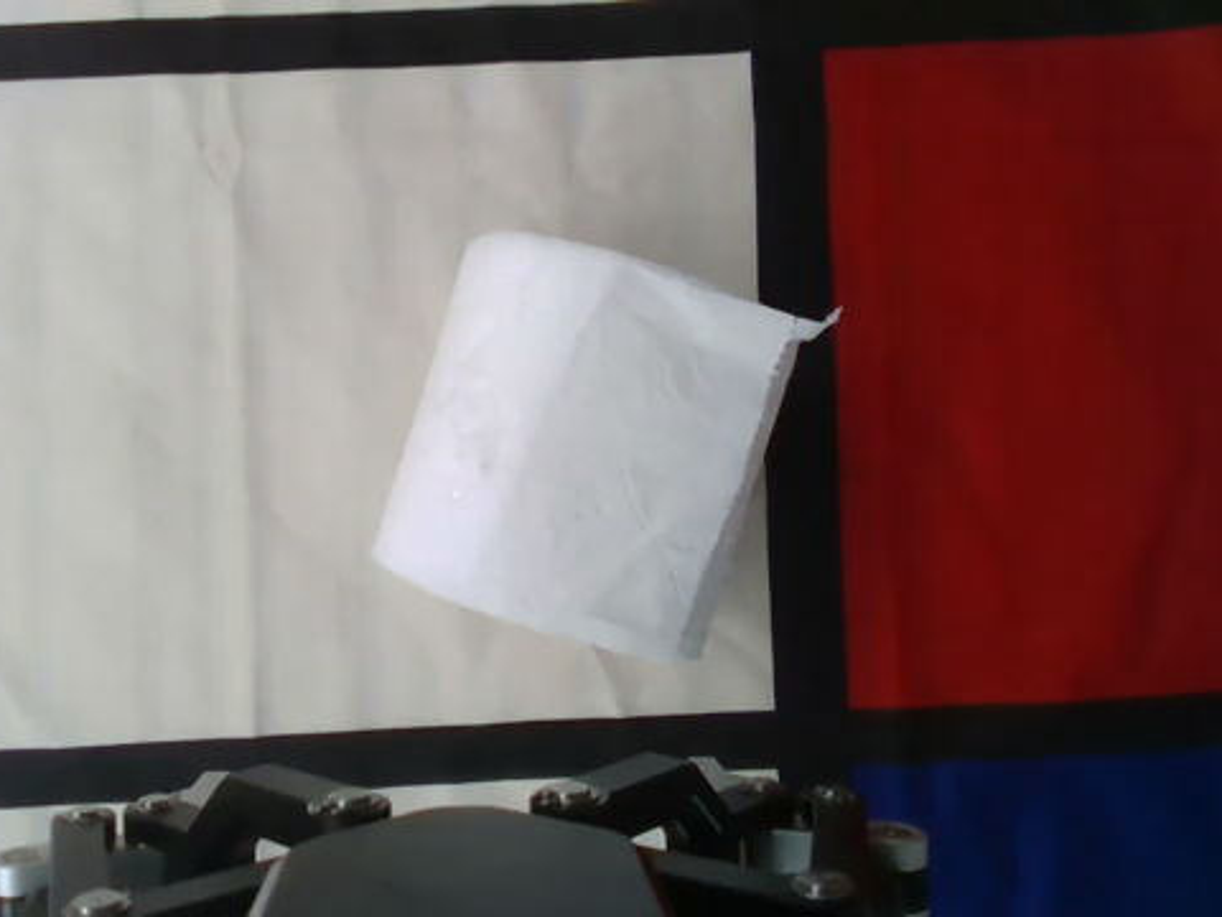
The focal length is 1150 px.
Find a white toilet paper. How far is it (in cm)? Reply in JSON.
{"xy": [612, 368], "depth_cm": 32.0}
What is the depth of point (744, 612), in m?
0.43
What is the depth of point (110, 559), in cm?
42.2
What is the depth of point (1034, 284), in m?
0.43
